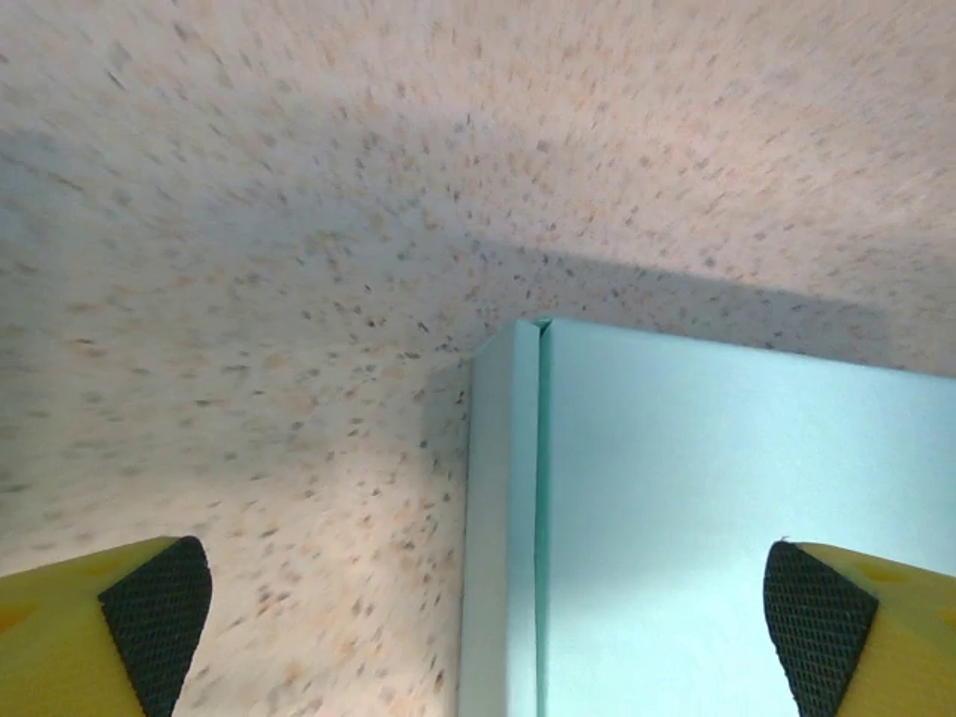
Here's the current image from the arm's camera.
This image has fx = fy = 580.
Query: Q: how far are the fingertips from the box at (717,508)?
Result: The box at (717,508) is 7.0 centimeters away.
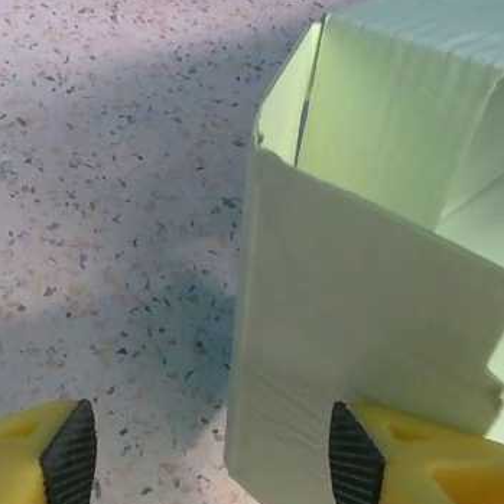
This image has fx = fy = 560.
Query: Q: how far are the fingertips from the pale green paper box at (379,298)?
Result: The pale green paper box at (379,298) is 3.6 centimeters away.
